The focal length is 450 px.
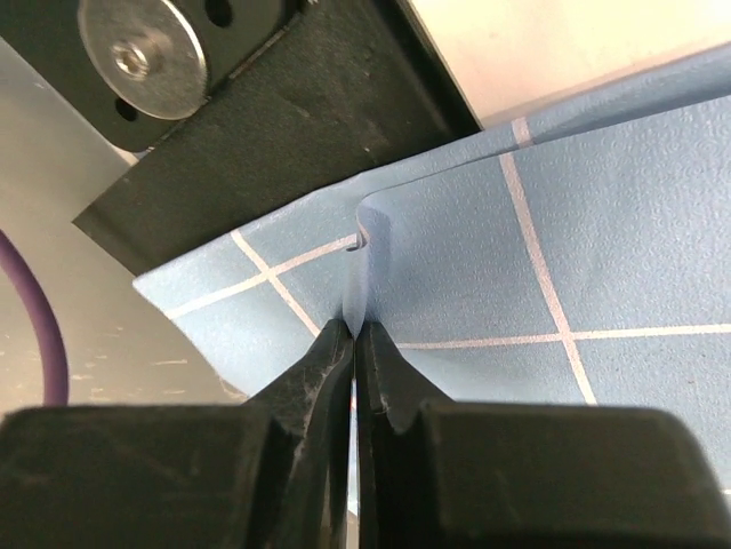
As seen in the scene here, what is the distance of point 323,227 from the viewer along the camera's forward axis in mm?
128

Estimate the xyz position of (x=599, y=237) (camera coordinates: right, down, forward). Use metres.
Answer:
(0.058, -0.010, 0.110)

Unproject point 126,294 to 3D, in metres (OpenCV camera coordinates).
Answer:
(-0.098, 0.007, 0.187)

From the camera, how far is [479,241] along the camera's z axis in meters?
0.120

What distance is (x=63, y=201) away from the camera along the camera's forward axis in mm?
157

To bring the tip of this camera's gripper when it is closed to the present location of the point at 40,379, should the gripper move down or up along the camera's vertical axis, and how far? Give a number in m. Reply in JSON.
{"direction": "down", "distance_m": 0.046}

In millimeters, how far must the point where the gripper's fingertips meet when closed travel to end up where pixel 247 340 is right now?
49

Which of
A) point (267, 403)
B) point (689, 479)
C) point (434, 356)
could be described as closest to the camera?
point (689, 479)

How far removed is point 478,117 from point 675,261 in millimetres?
61

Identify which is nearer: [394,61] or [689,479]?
[689,479]

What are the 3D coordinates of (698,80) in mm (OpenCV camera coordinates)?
(63, -37, 84)

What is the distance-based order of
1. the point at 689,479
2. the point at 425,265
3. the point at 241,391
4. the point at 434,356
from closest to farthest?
the point at 689,479, the point at 425,265, the point at 434,356, the point at 241,391

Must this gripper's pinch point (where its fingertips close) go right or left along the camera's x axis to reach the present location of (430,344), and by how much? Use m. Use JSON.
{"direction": "right", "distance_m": 0.025}

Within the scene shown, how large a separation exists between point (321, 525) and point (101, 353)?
0.210 m

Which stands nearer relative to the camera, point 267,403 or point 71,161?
point 267,403

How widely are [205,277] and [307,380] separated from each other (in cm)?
7.8

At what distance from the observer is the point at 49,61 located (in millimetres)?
107

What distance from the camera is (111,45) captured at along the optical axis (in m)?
0.097

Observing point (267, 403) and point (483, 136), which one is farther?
point (483, 136)

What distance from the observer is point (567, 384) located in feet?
0.487

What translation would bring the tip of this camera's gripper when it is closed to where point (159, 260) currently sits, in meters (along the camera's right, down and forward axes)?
(-0.071, -0.025, 0.014)

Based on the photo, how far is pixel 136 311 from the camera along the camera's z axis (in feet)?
0.638

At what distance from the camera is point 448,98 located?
99 mm

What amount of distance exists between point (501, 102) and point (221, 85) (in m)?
0.065

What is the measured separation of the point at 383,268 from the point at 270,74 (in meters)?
0.060

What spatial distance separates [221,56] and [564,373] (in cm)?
13.3

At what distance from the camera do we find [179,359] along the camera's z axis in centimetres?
21.3
